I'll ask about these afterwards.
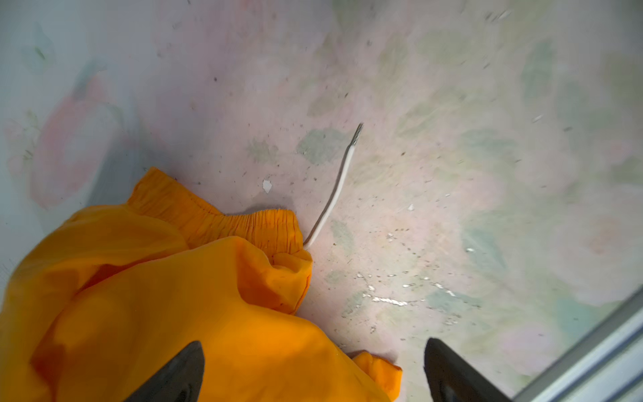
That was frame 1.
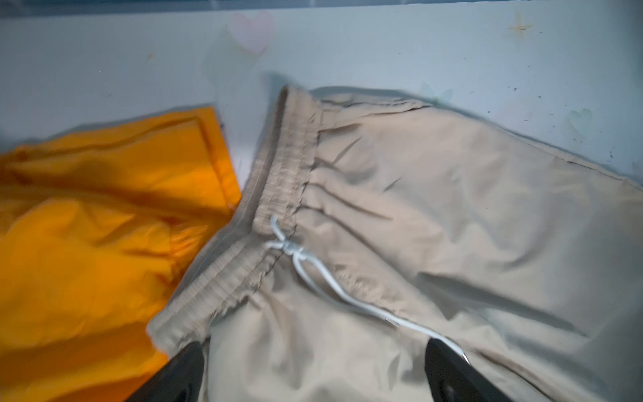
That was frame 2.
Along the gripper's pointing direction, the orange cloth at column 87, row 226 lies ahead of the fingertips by 10.6 centimetres.
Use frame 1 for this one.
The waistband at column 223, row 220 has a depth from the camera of 22.9 centimetres.
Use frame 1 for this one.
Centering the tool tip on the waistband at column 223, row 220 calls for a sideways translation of 9.0 centimetres left.
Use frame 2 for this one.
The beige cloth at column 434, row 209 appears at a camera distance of 27.5 centimetres.
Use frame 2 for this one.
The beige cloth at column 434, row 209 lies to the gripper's right.
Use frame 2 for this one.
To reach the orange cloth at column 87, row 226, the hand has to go left.
